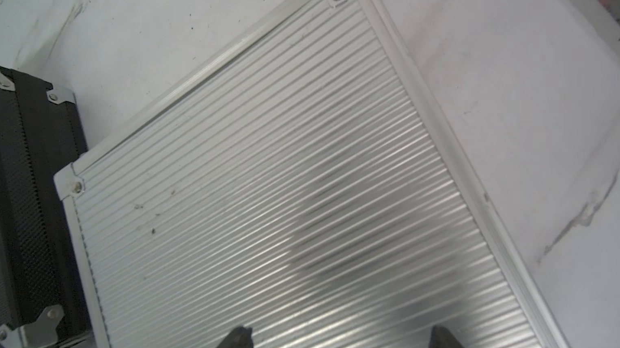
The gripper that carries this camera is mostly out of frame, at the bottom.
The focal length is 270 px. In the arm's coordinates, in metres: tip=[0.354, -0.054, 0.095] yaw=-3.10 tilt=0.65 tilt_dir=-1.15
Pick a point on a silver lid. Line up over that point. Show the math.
Silver lid: pixel (278, 154)
Going straight down, the gripper lands at: (361, 316)
Offset right in the image ~ -0.039 m
Offset up in the image ~ 0.070 m
Image right, in the arm's axes = (cos(yaw), sin(yaw)) = (cos(-3.10), sin(-3.10)) = (-0.999, -0.042)
Image up, in the arm's axes = (-sin(yaw), cos(yaw)) = (0.042, -0.999)
Move = offset right * image right + offset up * image up = -0.039 * (-0.999, -0.042) + 0.070 * (0.042, -0.999) = (0.042, -0.068) m
Goal = tip + move = (0.354, -0.054) + (0.042, -0.068) = (0.396, -0.122) m
Length of the move = sqrt(0.042**2 + (-0.068)**2) = 0.080 m
Lined up to begin with (within 0.02 m)? 0.080 >= 0.02, so no
